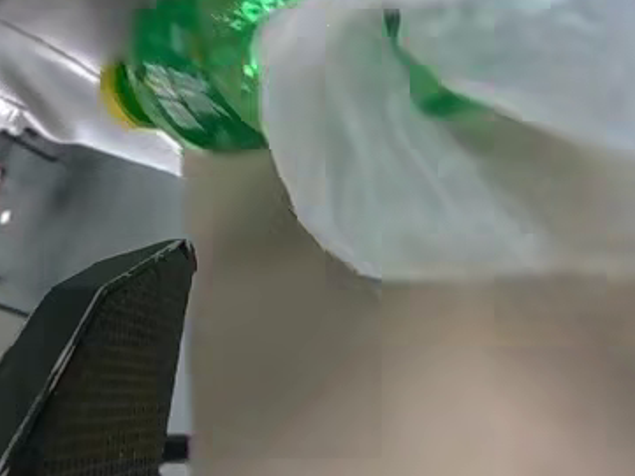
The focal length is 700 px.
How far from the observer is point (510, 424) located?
14.3 cm

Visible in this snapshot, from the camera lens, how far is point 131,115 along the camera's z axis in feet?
0.802

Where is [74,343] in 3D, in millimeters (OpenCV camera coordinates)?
(-23, 10, 69)

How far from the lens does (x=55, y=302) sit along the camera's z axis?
7.6cm

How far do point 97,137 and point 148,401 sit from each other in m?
0.713

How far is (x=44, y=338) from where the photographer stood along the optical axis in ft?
0.230

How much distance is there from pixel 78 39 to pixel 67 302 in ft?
2.038

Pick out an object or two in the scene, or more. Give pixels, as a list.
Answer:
- bag [611, 14]

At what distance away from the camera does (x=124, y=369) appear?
78 millimetres

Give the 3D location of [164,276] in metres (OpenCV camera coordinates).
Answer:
(-0.020, 0.005, 0.093)

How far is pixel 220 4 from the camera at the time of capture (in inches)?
6.84

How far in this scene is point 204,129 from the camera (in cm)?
20.6

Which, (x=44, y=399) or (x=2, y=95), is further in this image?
(x=2, y=95)

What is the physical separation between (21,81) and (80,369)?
2.219 ft

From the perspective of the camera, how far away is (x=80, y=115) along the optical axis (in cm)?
71.5
